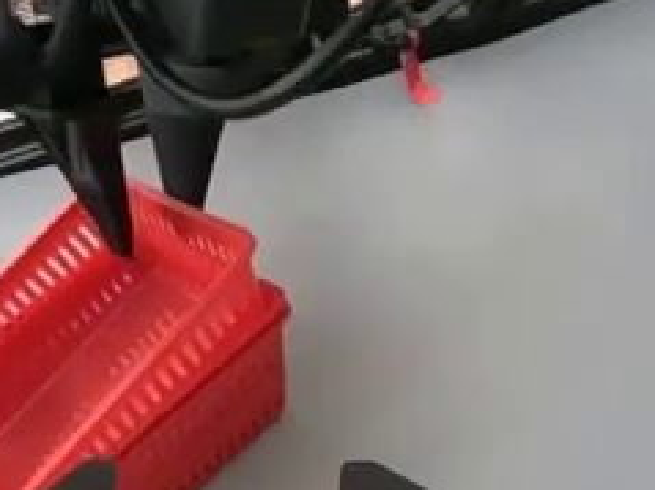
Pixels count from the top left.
Question: What's the distance to point (393, 329) from the camera position, in centimeters? Roughly is fine.
Answer: Around 42 cm.

Question: distance point (450, 291) and point (393, 329)
[centimeters] Roughly is fine.
Answer: Around 3 cm.

Question: depth of point (47, 56)
[centimeters] Roughly is fine.
Answer: Around 29 cm.

Question: what is distance of point (626, 338) to the camera
[centimeters] Roughly is fine.
Answer: Around 38 cm.

Question: Compute the depth of point (396, 463) in camera coordinates. [centimeters] Roughly is fine.
Answer: Around 36 cm.

Question: Say which is more distant from the camera: point (554, 26) or point (450, 291).
Answer: Point (554, 26).

